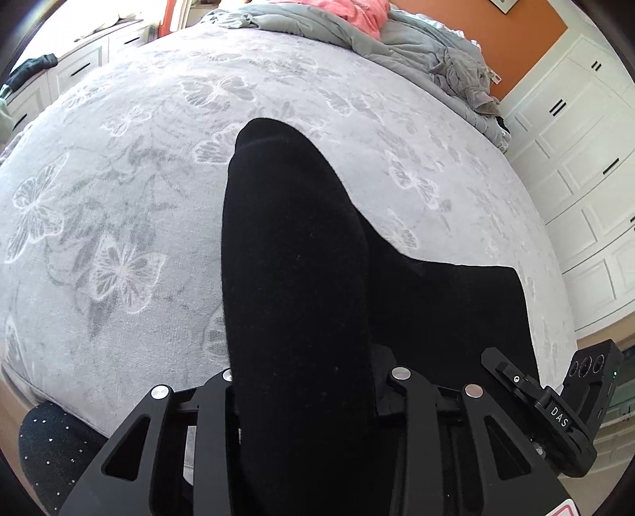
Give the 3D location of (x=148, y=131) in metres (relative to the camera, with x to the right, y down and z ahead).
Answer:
(-0.204, -0.164, 0.210)

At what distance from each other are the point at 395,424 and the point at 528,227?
914 mm

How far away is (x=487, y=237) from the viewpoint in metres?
0.397

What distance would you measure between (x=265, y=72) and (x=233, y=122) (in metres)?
0.228

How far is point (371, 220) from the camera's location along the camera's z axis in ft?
0.897

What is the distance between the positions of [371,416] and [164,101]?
1.341 feet

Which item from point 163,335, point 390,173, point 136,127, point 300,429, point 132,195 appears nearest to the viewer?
point 300,429

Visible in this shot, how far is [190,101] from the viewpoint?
0.256m

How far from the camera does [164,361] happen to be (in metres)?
0.139

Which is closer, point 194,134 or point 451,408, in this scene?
point 451,408

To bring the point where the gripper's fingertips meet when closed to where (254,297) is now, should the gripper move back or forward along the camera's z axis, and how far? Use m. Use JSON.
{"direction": "back", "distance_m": 0.052}

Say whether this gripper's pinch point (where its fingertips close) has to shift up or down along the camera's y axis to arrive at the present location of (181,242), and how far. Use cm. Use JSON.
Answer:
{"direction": "up", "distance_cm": 5.6}

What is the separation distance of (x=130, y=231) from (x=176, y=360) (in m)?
0.116

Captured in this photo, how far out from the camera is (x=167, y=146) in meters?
0.212

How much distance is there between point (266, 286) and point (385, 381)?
54 mm

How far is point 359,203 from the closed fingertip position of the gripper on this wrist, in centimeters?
19.1

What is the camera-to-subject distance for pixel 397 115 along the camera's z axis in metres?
0.494

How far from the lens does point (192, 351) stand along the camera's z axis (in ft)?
0.495

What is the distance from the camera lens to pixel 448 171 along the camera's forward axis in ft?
1.480

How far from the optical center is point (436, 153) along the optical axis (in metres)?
0.472

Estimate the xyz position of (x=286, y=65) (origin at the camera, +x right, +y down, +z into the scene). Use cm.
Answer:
(-7.3, -46.5, 42.2)

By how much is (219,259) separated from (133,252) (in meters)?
0.077

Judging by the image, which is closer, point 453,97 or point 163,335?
point 163,335

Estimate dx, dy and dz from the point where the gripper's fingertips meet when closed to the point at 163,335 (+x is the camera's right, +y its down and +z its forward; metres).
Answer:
(-0.110, 0.014, 0.016)

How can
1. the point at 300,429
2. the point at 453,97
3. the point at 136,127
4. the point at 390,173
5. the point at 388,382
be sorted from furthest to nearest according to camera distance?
the point at 453,97 → the point at 390,173 → the point at 136,127 → the point at 388,382 → the point at 300,429

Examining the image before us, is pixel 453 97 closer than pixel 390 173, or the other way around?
pixel 390 173

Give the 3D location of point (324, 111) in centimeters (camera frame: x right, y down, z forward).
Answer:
(1.0, -26.5, 35.9)
